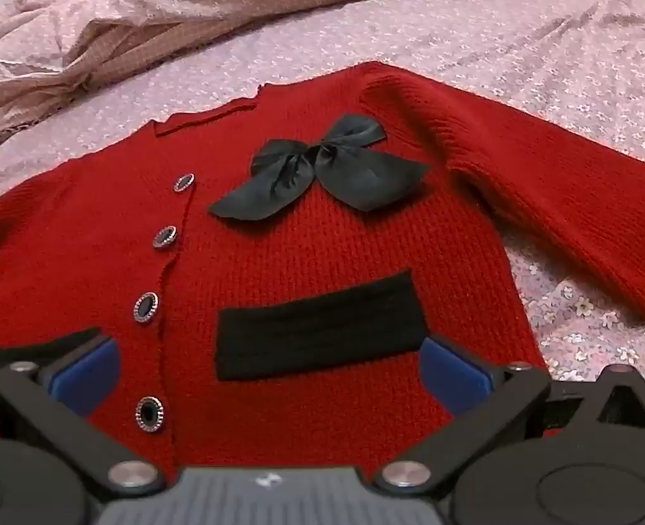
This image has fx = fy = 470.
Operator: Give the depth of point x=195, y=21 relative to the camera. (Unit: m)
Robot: 0.687 m
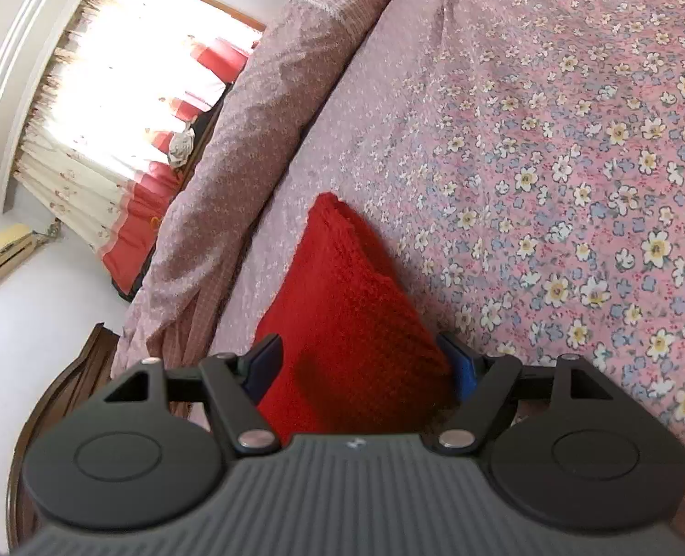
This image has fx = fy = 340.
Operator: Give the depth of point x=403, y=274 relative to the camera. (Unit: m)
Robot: 0.192 m
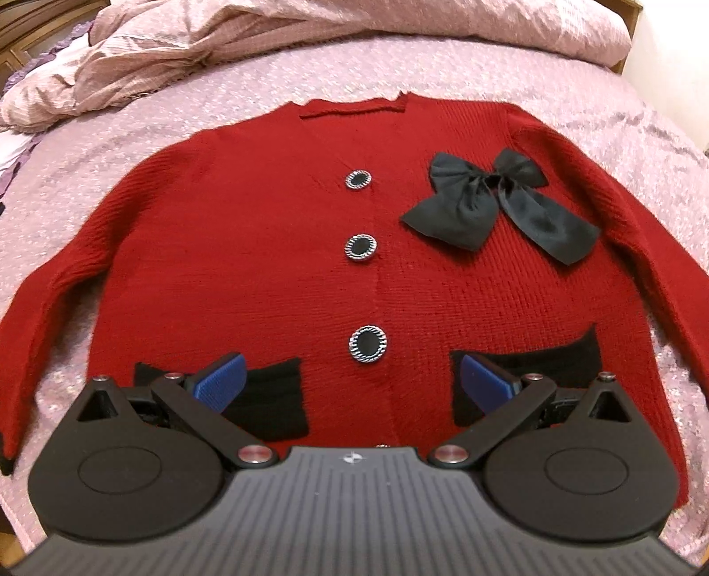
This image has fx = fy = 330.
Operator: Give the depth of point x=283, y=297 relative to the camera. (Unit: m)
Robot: 0.208 m
